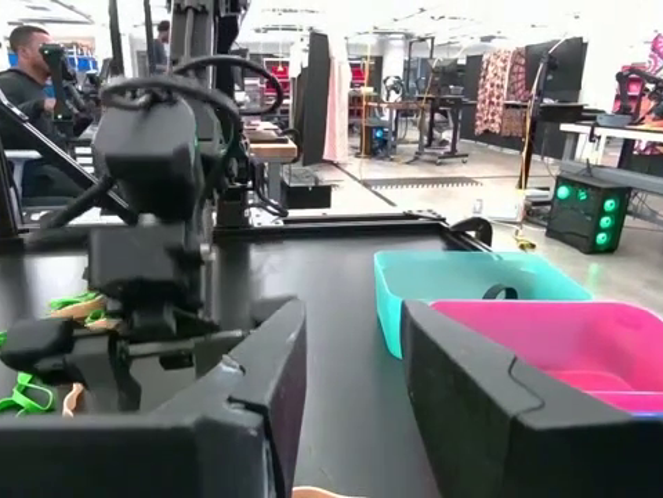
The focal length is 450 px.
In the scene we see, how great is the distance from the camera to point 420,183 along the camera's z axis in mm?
4040

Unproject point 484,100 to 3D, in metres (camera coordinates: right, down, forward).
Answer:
(1.466, -1.435, 4.469)

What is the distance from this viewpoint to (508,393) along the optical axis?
6.5 cm

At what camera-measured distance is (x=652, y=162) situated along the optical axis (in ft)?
10.296

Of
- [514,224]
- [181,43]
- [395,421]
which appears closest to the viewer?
[395,421]

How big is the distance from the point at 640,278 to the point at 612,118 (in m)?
1.027

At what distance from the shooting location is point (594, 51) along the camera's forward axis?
381.4cm

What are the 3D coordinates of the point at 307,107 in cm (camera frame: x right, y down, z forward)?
(-14.0, -79.7, 254.5)

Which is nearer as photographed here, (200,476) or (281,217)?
(200,476)

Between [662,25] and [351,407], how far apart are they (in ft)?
14.526

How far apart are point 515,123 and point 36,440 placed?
458.4 cm

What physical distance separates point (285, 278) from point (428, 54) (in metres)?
4.612

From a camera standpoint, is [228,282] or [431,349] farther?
[228,282]

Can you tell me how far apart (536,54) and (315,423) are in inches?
163.41

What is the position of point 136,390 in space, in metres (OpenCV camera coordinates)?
(-0.124, 0.090, 0.277)

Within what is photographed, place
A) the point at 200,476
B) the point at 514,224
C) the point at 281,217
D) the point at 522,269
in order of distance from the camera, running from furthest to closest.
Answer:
the point at 514,224, the point at 281,217, the point at 522,269, the point at 200,476

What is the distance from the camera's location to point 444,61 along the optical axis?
4658mm

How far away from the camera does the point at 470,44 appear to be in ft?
15.094

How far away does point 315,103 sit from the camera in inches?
101.62

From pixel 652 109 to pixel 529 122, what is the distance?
752mm

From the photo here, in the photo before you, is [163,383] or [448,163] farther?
[448,163]

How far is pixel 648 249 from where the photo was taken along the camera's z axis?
11.049 feet

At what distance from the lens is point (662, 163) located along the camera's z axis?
3105 mm
